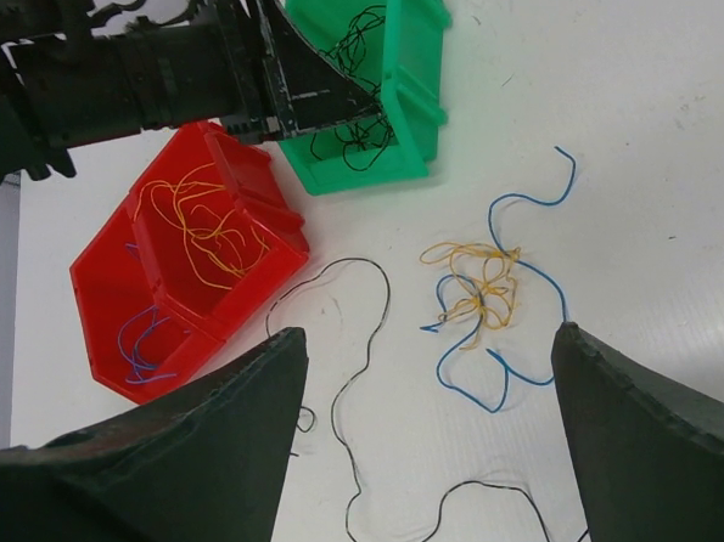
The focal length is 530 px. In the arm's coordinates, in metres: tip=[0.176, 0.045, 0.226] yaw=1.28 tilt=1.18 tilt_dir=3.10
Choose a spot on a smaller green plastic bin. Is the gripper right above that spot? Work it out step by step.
Smaller green plastic bin: pixel (326, 0)
Spot straight below the gripper: (608, 367)
Error right in the picture: about -0.202 m
Error up in the picture: about 0.316 m
Picture right, in the arm's axes = (cos(yaw), sin(yaw)) = (cos(1.28), sin(1.28)) = (0.287, 0.958)
Picture up, in the arm's axes = (-sin(yaw), cos(yaw)) = (-0.958, 0.287)
Move = error right * picture right + error up * picture up = -0.202 * (0.287, 0.958) + 0.316 * (-0.958, 0.287) = (-0.361, -0.103) m
New position = tip + move = (0.176, 0.045) + (-0.361, -0.103) = (-0.185, -0.058) m
Distance to move = sqrt((-0.361)^2 + (-0.103)^2) = 0.375 m
Lined up (within 0.02 m)? 0.375 >= 0.02, so no
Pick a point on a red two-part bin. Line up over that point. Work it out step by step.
Red two-part bin: pixel (164, 304)
Spot straight below the gripper: (608, 367)
Error right in the picture: about -0.357 m
Error up in the picture: about 0.059 m
Picture right, in the arm's axes = (cos(yaw), sin(yaw)) = (cos(1.28), sin(1.28)) = (0.287, 0.958)
Picture up, in the arm's axes = (-sin(yaw), cos(yaw)) = (-0.958, 0.287)
Move = error right * picture right + error up * picture up = -0.357 * (0.287, 0.958) + 0.059 * (-0.958, 0.287) = (-0.159, -0.325) m
New position = tip + move = (0.176, 0.045) + (-0.159, -0.325) = (0.017, -0.280) m
Distance to move = sqrt((-0.159)^2 + (-0.325)^2) = 0.362 m
Lined up before the move (within 0.02 m)? 0.362 >= 0.02, so no
